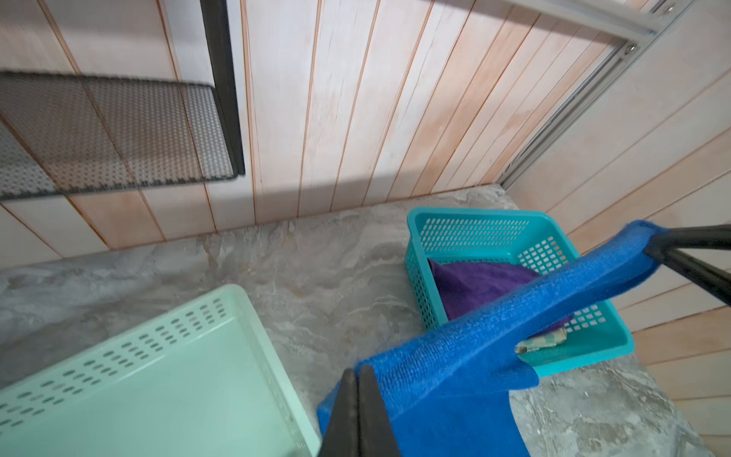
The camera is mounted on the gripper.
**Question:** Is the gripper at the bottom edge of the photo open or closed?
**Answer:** Closed, or very nearly so.

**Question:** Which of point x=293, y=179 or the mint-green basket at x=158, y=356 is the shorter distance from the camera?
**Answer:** The mint-green basket at x=158, y=356.

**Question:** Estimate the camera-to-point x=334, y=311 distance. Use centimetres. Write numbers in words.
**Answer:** Forty-one centimetres.

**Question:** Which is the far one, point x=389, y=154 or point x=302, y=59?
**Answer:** Point x=389, y=154.

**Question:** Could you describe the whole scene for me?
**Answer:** Two plastic baskets, one pale mint green and one teal, sit on a grey marble-patterned surface beside walls of light wood-look planks. A blue cloth is stretched up towards a dark gripper arm at the right, and the teal basket holds a purple cloth and a small pale item. A black mesh panel is at the upper left, and dark gripper tips show at the bottom edge.

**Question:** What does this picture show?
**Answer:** It shows a robot workspace where a blue cloth is being held up near two plastic baskets on a marble-patterned surface.

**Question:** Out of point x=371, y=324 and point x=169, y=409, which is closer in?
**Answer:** Point x=169, y=409.

